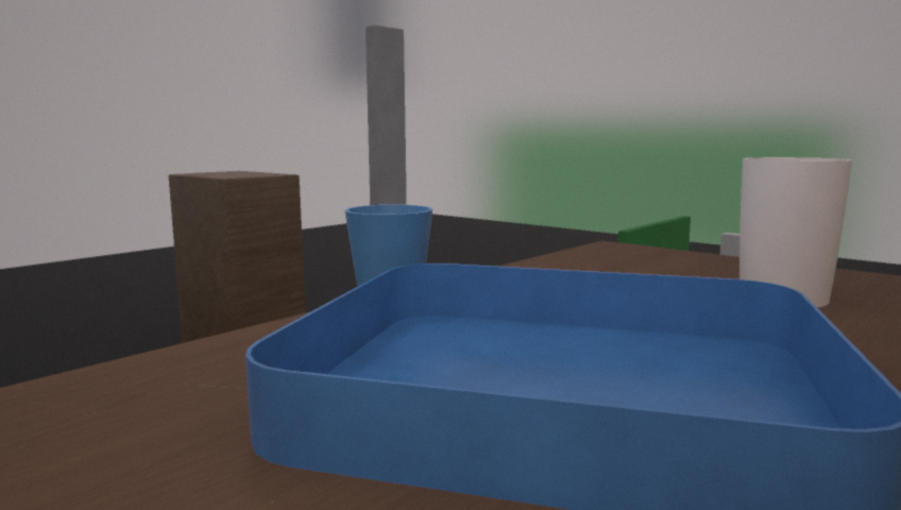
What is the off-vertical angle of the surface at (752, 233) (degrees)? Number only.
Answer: 3
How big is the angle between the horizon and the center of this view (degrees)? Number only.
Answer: 11
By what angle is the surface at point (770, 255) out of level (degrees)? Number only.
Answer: 87
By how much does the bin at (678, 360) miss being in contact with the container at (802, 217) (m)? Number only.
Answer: 0.128
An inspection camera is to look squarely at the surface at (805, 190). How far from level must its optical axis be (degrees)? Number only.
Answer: 2
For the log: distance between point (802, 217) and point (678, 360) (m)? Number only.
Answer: 0.233
